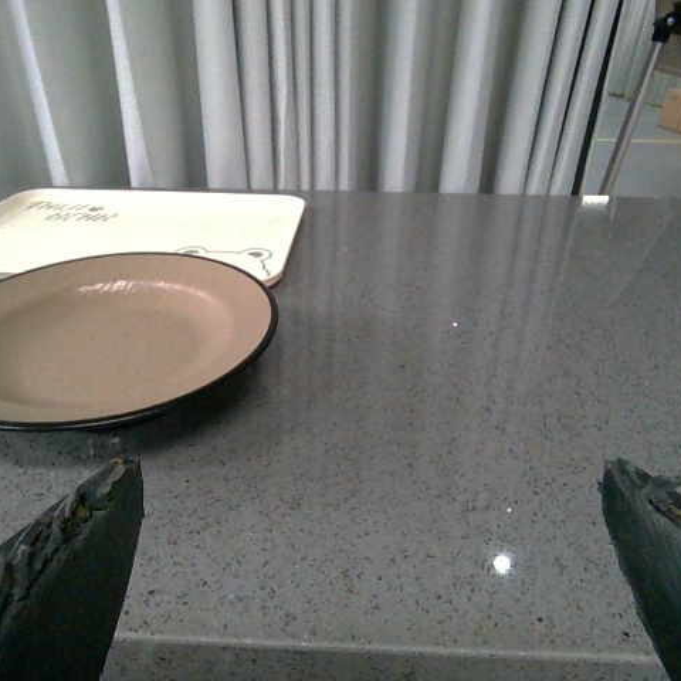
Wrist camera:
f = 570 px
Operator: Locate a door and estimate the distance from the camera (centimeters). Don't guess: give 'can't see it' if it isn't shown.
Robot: can't see it
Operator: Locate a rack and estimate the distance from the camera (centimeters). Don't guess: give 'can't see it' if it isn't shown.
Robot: can't see it
